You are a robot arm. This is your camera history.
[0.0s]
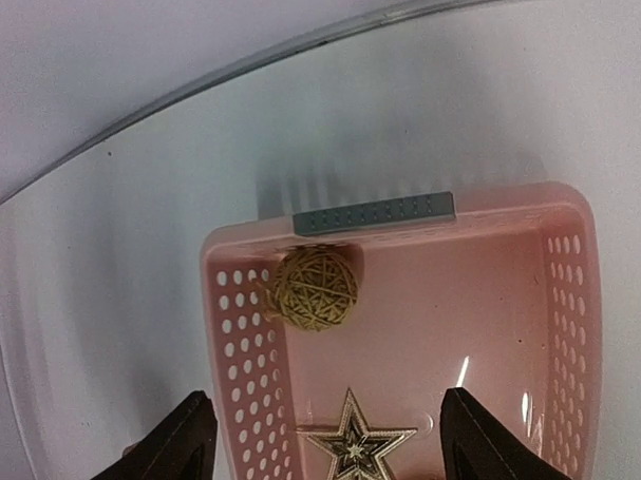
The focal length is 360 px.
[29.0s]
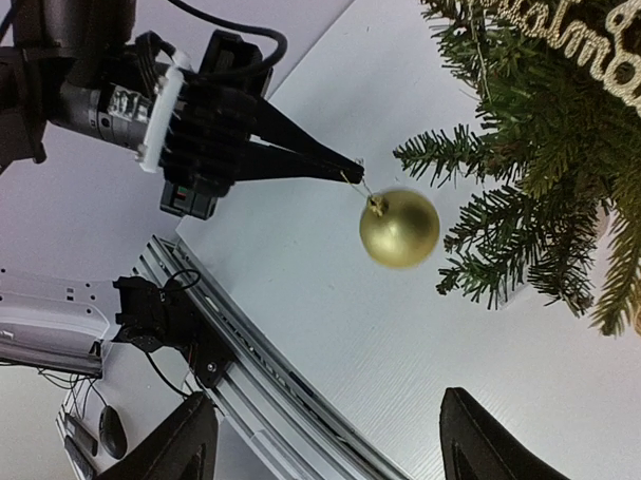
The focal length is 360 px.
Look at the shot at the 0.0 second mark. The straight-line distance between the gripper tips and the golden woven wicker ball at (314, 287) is 12.1cm.
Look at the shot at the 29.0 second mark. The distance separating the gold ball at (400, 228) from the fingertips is 15.4cm.
